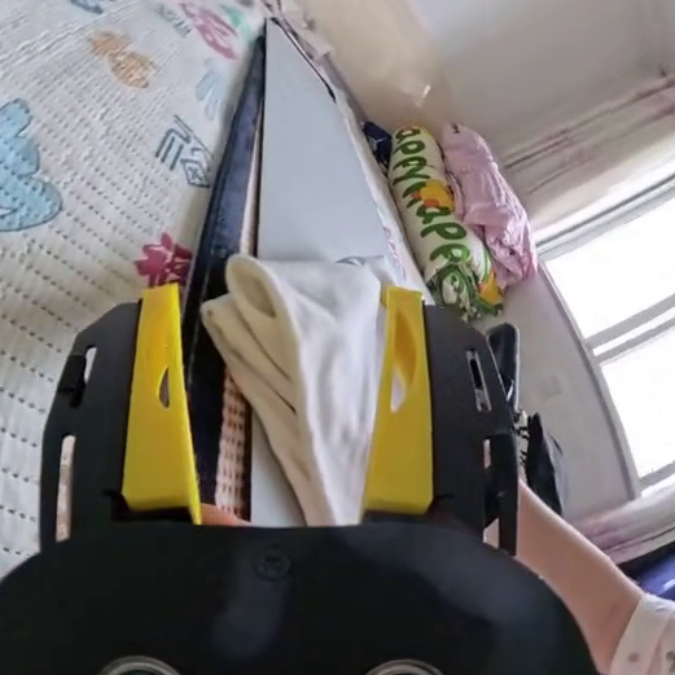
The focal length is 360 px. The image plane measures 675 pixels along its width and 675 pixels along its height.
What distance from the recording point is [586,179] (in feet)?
7.992

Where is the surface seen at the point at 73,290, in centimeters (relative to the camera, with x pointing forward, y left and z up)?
(20.7, 18.1, 2.7)

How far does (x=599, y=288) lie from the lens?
8.445ft

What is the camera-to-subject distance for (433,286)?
2244mm

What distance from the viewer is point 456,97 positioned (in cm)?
282.6

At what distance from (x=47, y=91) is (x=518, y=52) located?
12.490ft

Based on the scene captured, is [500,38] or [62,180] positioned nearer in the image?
[62,180]

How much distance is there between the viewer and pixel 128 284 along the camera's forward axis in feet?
0.840

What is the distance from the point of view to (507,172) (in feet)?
9.712

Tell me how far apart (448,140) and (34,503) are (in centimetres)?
303.3

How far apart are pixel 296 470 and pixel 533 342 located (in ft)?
8.236

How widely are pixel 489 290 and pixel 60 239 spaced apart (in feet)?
8.332

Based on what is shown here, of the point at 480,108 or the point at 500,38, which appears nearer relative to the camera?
the point at 500,38

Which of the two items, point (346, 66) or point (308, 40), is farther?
point (346, 66)

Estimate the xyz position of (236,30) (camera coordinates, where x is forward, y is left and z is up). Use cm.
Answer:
(77.6, 26.5, 87.5)

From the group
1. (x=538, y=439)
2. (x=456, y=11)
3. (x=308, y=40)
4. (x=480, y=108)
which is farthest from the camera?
(x=480, y=108)

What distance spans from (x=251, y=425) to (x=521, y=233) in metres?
2.382

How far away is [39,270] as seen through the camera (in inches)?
7.29

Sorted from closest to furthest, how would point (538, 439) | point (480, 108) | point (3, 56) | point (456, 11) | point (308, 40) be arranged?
point (3, 56)
point (538, 439)
point (308, 40)
point (456, 11)
point (480, 108)

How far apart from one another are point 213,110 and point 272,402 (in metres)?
0.451

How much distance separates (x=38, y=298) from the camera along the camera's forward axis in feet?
0.591

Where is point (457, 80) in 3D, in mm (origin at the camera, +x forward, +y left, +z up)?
(2699, -1181, 2236)

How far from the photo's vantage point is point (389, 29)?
2.236 m
